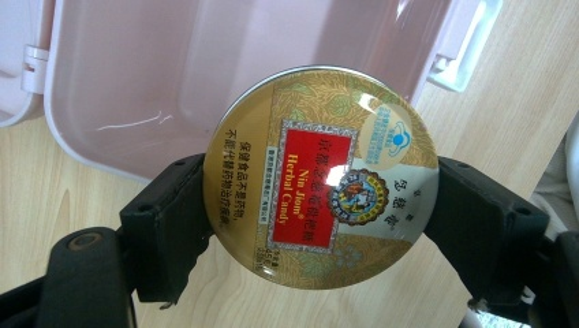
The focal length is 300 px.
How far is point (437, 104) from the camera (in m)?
0.245
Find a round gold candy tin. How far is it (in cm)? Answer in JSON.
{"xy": [320, 181], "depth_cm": 8.5}
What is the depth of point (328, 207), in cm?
8.7
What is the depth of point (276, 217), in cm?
8.8
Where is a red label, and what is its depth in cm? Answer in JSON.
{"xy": [316, 152], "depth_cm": 8.2}
